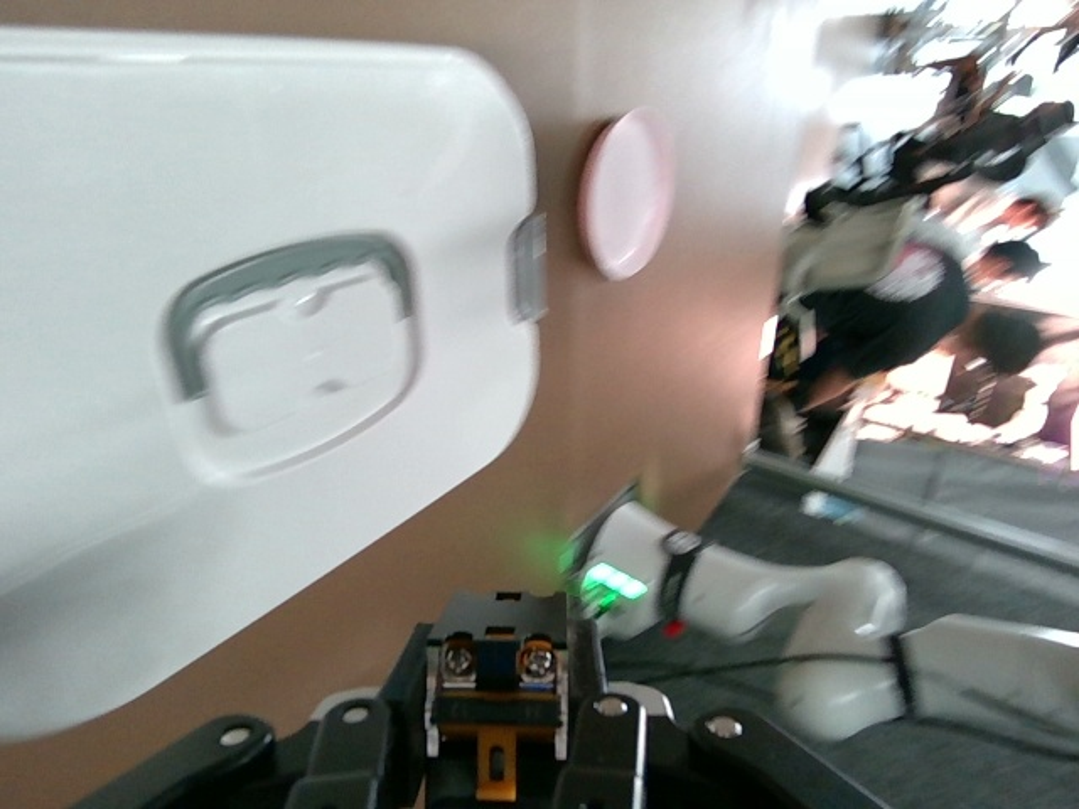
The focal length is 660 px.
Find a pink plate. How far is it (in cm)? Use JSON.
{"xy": [628, 184], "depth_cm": 76.7}
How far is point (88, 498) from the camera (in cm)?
23.0
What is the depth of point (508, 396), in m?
0.428
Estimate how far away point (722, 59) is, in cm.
90.8
